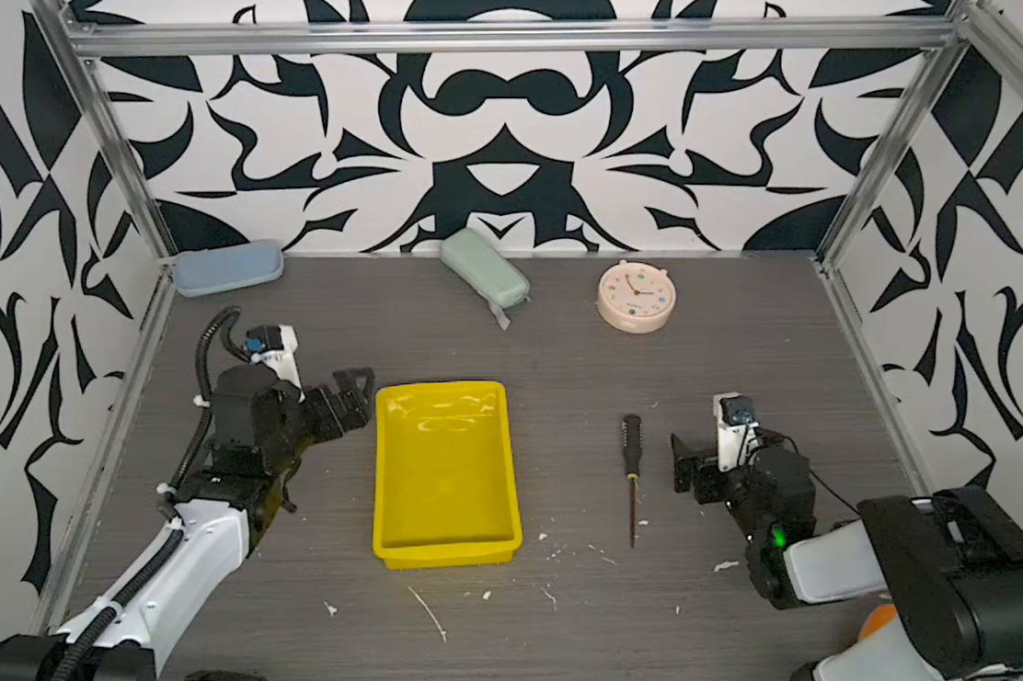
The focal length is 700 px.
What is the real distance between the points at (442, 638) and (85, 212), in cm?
79.5
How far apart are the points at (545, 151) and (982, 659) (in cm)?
86.2
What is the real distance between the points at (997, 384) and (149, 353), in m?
1.239
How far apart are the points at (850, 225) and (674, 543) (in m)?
0.665
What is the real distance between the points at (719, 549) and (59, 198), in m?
1.012
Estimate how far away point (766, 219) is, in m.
1.220
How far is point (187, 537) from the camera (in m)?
0.556
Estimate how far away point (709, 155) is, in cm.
113.1
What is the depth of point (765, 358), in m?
1.130
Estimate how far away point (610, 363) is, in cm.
112.8
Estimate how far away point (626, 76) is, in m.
1.027
